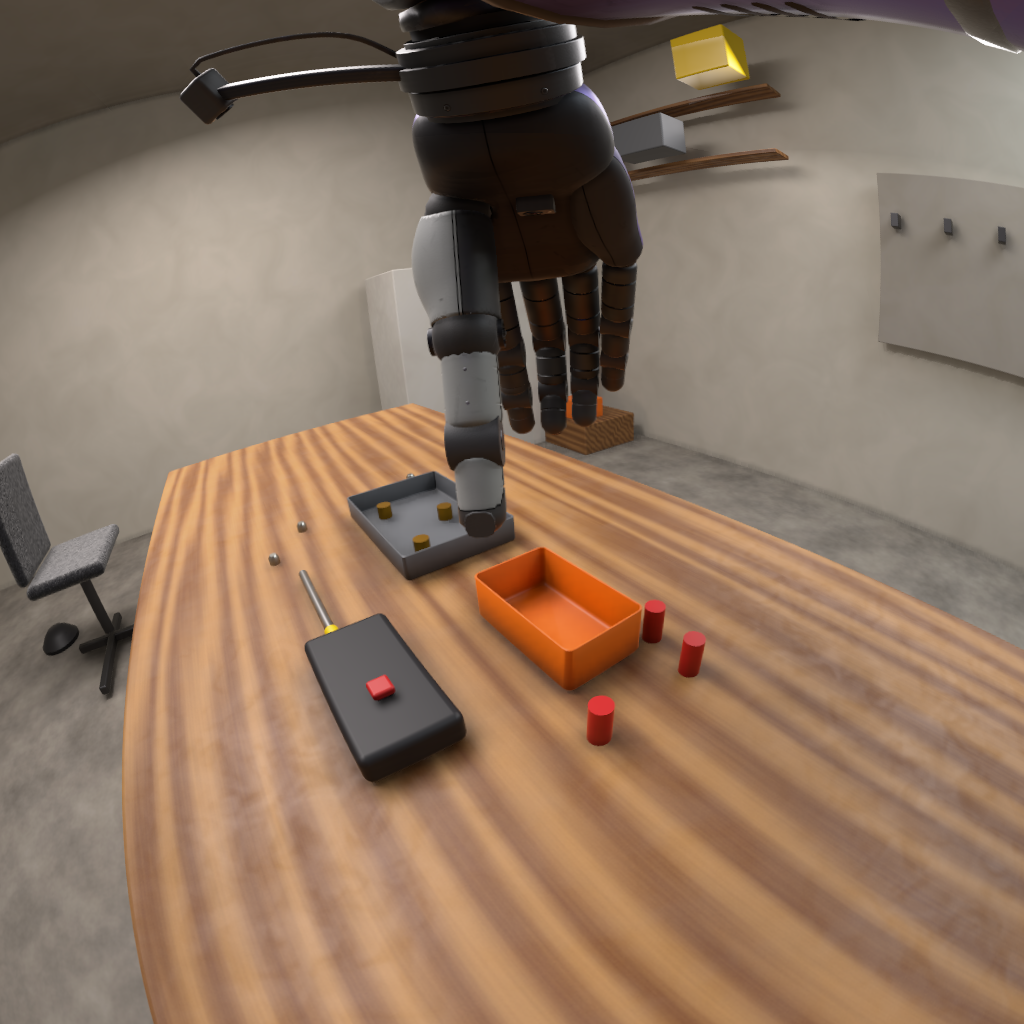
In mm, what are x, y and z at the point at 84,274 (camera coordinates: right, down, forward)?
(-2679, -1488, 1914)

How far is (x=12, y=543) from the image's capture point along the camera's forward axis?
1.117m

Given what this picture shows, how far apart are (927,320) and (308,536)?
8.740ft

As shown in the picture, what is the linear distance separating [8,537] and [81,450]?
157.9 cm

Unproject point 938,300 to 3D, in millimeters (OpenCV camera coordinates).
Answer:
(2029, -1006, 1500)

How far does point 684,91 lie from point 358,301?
8.851 feet

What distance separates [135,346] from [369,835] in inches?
130.94

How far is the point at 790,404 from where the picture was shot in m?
2.510

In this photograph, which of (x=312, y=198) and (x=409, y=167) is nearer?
(x=312, y=198)

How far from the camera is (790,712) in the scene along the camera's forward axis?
1.091ft

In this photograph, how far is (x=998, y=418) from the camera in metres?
1.454

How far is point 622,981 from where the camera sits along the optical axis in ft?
0.562

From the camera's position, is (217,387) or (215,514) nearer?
(215,514)

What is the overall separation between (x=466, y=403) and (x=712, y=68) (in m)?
2.760

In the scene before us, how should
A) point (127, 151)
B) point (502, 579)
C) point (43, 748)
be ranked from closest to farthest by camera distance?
point (502, 579) < point (43, 748) < point (127, 151)

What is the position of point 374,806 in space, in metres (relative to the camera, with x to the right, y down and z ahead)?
(-0.099, 0.213, 0.295)

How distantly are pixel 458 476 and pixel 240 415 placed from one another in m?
3.250

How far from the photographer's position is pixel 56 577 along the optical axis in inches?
49.02

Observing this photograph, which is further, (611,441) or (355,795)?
(611,441)

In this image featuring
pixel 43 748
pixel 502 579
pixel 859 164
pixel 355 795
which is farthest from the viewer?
pixel 859 164

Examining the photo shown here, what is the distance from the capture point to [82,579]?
4.276 ft

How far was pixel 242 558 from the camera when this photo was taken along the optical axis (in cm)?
64.5

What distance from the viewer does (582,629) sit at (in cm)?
46.2
